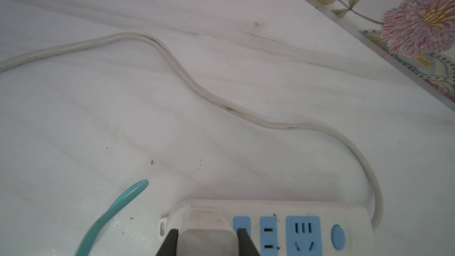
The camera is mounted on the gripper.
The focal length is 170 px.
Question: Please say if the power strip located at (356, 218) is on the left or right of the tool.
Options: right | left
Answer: right

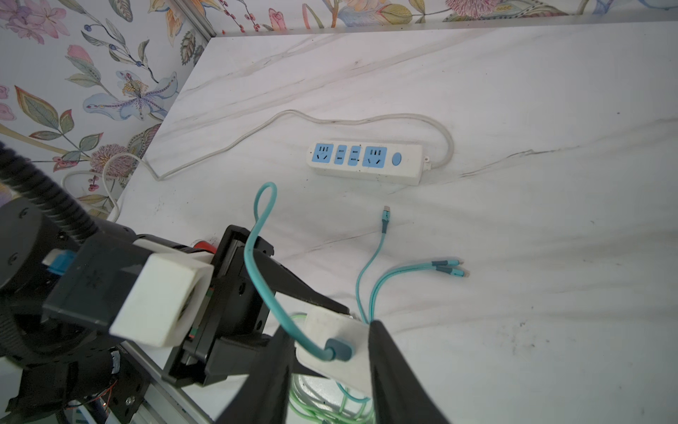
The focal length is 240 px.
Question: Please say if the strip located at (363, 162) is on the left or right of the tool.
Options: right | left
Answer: right

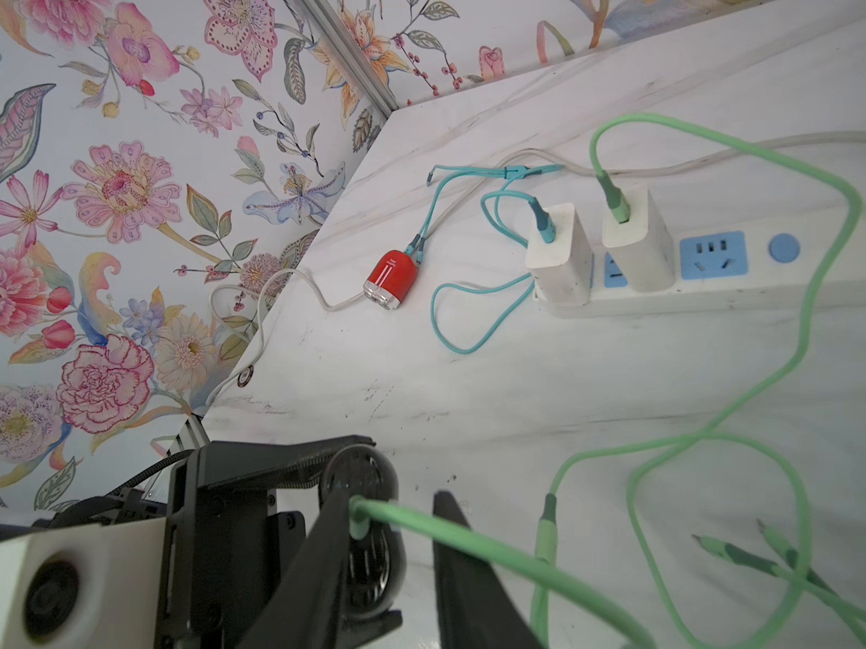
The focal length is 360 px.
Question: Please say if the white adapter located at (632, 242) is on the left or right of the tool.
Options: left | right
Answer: right

